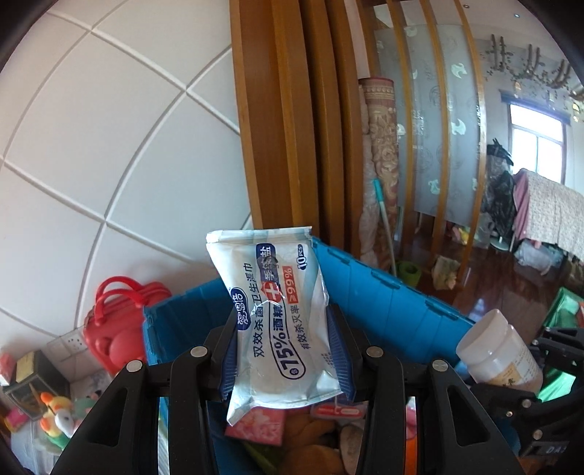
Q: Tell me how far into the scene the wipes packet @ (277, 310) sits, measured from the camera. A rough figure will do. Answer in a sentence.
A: It's roughly 11 cm from the lens.
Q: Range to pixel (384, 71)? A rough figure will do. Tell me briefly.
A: Looks like 93 cm.
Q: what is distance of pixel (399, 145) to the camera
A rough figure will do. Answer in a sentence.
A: It's roughly 105 cm from the lens.
